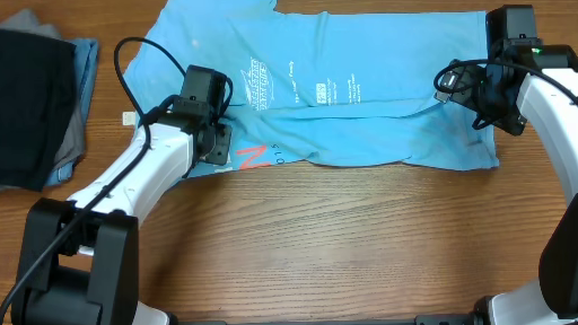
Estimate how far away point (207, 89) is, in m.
0.698
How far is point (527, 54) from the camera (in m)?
0.592
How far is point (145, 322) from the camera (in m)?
0.607
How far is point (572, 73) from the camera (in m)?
0.566
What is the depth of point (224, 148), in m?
0.820
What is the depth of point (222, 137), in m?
0.821
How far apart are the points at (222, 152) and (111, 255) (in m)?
0.391
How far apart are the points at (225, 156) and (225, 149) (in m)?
0.011
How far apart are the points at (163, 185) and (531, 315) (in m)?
0.435
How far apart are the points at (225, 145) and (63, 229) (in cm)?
36.6
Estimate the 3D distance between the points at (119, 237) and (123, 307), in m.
0.070
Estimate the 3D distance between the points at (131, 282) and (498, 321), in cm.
46.3
